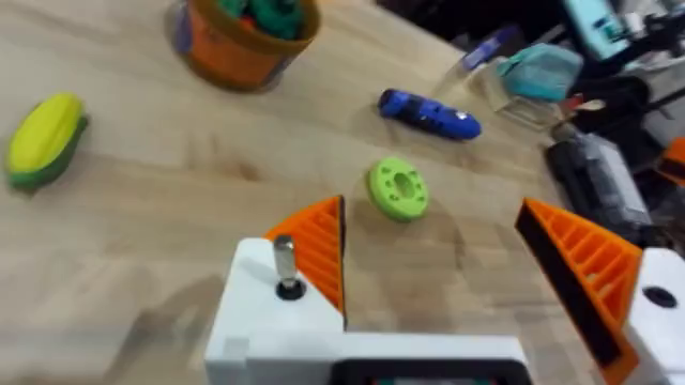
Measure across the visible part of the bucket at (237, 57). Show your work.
Physical span ≈ 13.9 cm
Edges: (176, 45), (307, 45)
Span in pixels = 307 − 176 = 131 px
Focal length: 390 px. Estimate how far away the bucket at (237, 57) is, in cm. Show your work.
Distance = focal length × physical span ÷ span in pixels = 390 × 13.9 ÷ 131 = 41.4 cm
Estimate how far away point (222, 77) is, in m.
0.411
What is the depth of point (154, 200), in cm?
34.0
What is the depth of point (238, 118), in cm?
42.7
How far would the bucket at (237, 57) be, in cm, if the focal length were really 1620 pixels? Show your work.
Distance = focal length × physical span ÷ span in pixels = 1620 × 13.9 ÷ 131 = 171.9 cm
